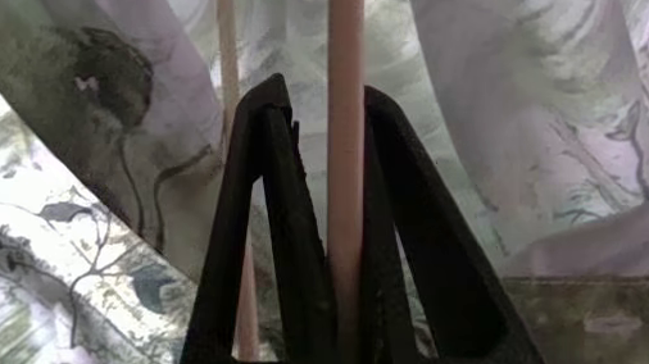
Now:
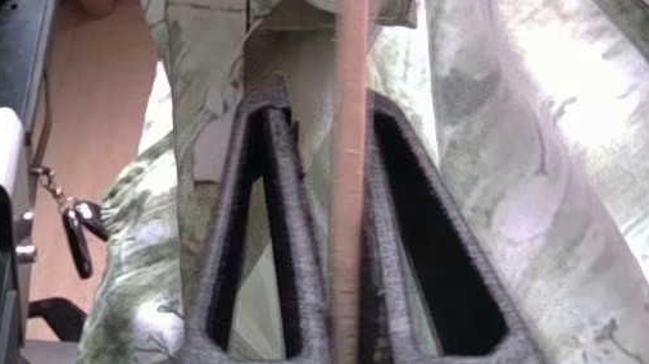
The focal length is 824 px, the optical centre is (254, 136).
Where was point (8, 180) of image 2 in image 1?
out of view
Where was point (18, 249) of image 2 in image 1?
out of view
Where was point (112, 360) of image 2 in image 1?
out of view
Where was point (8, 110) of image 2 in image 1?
out of view
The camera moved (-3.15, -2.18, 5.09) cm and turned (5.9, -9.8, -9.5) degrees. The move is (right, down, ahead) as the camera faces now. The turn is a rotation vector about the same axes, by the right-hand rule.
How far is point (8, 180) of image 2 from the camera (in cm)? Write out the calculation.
In image 1: out of view, so can't triangulate
Estimated depth: about 45.7 cm
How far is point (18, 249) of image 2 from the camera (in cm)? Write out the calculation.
In image 1: out of view, so can't triangulate
Estimated depth: about 46.5 cm
